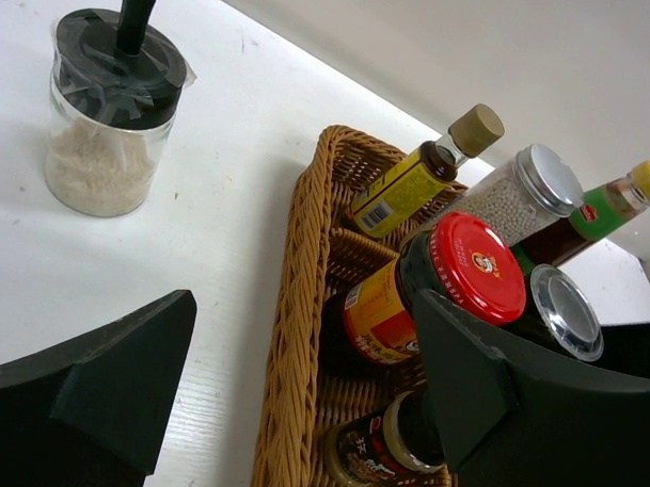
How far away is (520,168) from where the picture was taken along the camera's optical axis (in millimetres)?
301

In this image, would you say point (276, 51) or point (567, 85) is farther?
point (567, 85)

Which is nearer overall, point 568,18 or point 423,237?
point 423,237

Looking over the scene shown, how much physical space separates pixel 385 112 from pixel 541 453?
532 mm

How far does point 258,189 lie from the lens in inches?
14.22

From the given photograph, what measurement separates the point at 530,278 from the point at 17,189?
321 mm

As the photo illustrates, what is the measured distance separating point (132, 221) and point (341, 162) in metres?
0.191

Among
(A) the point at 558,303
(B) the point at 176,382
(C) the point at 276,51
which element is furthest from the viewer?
(C) the point at 276,51

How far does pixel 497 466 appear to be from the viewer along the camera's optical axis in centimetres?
8.0

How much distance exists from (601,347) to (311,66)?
0.425 m

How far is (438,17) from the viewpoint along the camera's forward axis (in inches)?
20.40

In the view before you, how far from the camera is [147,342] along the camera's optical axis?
110 millimetres

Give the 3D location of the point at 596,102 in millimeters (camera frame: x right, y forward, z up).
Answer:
(379, 589, 197)

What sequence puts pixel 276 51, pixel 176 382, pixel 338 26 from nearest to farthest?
pixel 176 382 → pixel 276 51 → pixel 338 26

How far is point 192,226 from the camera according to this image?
307mm

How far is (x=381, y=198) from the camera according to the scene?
342 millimetres

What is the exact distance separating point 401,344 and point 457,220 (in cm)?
7.9

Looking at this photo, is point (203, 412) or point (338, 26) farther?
point (338, 26)

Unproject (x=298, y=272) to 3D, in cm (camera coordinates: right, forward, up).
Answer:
(-1.9, 29.6, -2.1)

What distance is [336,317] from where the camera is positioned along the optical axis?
0.911 ft

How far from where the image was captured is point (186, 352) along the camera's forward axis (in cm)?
14.2

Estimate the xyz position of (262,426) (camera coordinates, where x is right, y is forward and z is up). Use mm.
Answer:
(-39, 251, -113)

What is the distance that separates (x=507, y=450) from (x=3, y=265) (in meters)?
0.265
